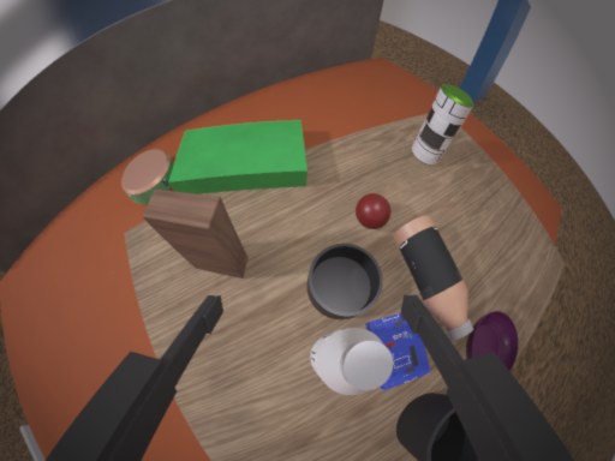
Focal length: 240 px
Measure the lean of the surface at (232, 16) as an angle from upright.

Around 0 degrees

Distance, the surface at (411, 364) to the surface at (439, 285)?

Around 9 cm

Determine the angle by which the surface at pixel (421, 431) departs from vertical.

Around 3 degrees

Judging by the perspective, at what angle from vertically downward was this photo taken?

Around 27 degrees

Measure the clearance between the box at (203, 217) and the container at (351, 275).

Around 7 cm

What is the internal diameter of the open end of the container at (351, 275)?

Around 7 cm

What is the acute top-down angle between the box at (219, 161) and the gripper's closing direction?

Around 6 degrees

